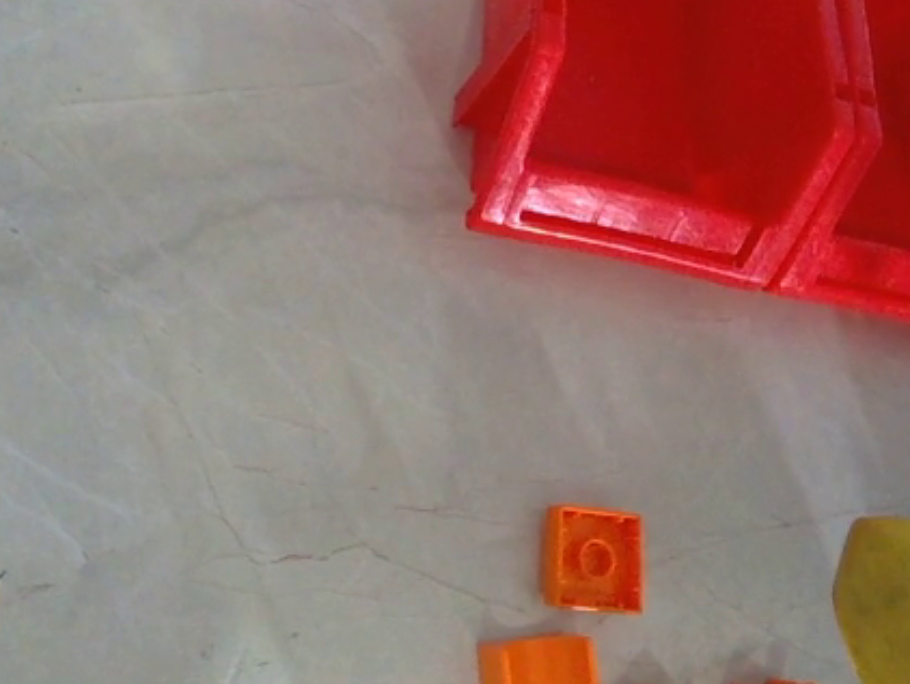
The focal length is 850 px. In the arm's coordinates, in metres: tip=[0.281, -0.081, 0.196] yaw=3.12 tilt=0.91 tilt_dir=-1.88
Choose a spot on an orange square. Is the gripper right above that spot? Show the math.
Orange square: at (596, 546)
Spot straight below the gripper: (197, 591)
Gap right in the picture ≈ 0.129 m
Gap up in the picture ≈ 0.014 m
Picture right, in the arm's axes = (cos(yaw), sin(yaw)) = (cos(3.12), sin(3.12)) = (-1.000, 0.022)
Picture up, in the arm's axes = (-sin(yaw), cos(yaw)) = (-0.022, -1.000)
Move = gap right · picture right + gap up · picture up = 0.129 · (-1.000, 0.022) + 0.014 · (-0.022, -1.000) = (-0.129, -0.011) m
Target = tip + move = (0.281, -0.081) + (-0.129, -0.011) = (0.152, -0.092) m
Distance to move = √((-0.129)² + (-0.011)²) = 0.129 m
Lined up (within 0.02 m)? 0.129 ≥ 0.02, so no
